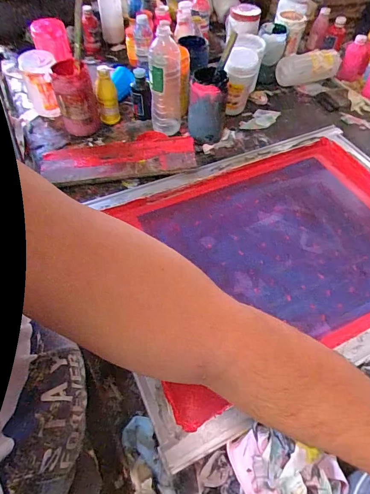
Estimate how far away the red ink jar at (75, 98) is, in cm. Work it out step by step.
Endpoints: (65, 60), (87, 137)
Real size ≈ 20.8 cm
Size in the image = √((87 − 65)² + (137 − 60)²) = 80 px
Focal length ≈ 330 px
Depth = focal length × real size / size in the image = 330 × 20.8 / 80 = 85.8 cm
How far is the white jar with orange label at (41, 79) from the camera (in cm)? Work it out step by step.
Endpoints: (35, 49), (42, 117)
Real size ≈ 18.9 cm
Size in the image = √((42 − 35)² + (117 − 49)²) = 68 px
Depth = focal length × real size / size in the image = 330 × 18.9 / 68 = 91.7 cm
